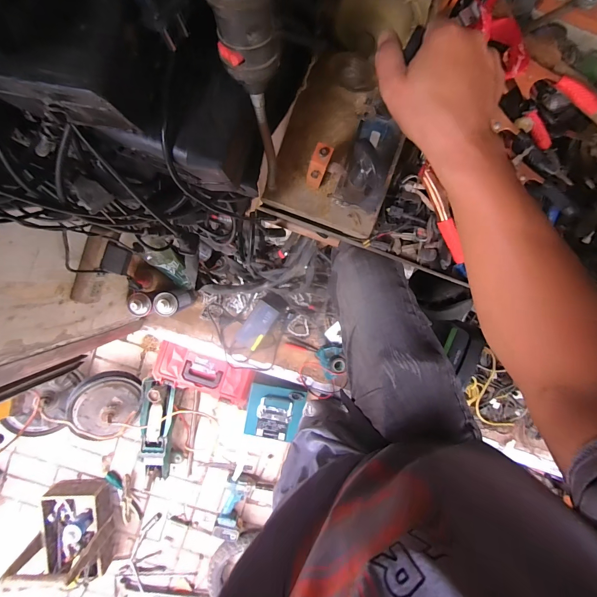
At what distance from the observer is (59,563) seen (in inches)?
49.52

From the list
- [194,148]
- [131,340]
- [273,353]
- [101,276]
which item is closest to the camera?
[194,148]

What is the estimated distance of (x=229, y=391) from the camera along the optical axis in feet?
3.815

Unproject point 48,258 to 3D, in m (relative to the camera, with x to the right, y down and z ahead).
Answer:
(-0.424, -0.069, 0.536)

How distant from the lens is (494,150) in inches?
9.49

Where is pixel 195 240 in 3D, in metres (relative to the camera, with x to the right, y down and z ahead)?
(-0.118, -0.066, 0.359)

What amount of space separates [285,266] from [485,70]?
617mm

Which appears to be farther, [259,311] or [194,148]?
[259,311]

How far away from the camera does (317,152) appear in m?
0.315

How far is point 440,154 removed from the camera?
0.820 feet

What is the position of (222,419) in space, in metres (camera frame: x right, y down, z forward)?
(-0.314, 0.498, 1.327)

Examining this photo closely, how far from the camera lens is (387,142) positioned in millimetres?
355

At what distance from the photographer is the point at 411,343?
0.436 meters

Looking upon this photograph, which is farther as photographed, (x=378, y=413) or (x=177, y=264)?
(x=177, y=264)

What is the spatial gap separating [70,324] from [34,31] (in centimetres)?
62.6

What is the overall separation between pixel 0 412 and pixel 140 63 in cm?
112.6

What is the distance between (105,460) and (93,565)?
0.361 meters

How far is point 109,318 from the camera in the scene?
2.611ft

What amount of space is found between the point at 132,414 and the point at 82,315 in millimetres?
665

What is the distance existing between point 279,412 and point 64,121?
938 millimetres

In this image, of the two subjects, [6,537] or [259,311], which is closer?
[259,311]

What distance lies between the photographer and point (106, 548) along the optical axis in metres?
1.287

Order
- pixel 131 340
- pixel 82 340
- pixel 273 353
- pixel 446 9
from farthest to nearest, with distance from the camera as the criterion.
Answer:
pixel 131 340 → pixel 273 353 → pixel 82 340 → pixel 446 9
